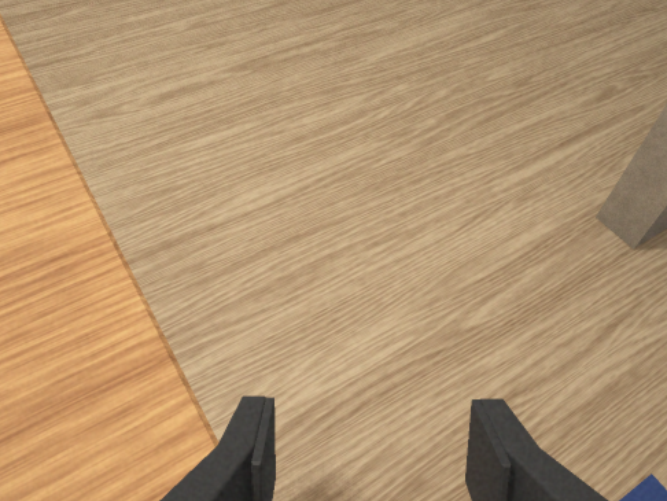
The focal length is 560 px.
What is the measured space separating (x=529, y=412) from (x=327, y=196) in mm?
602

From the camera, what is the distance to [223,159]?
1.31 metres

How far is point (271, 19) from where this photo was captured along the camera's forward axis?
167.9 centimetres

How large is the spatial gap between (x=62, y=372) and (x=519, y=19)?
1.84m

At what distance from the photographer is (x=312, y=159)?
1322 mm

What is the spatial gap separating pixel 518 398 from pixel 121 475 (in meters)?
0.90

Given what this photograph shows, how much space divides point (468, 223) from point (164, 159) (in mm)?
708

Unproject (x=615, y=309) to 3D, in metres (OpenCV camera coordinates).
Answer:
(0.557, 0.116, 1.104)

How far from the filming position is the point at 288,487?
0.88 metres

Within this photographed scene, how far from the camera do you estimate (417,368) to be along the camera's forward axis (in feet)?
3.31

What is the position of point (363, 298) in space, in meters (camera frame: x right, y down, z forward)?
(0.058, 0.093, 1.094)

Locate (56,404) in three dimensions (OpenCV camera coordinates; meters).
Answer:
(-0.101, 0.056, 0.206)

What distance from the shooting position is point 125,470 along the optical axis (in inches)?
7.60

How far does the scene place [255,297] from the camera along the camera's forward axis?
108.5 centimetres

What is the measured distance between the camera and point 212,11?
1.69 m

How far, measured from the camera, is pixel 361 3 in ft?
5.77
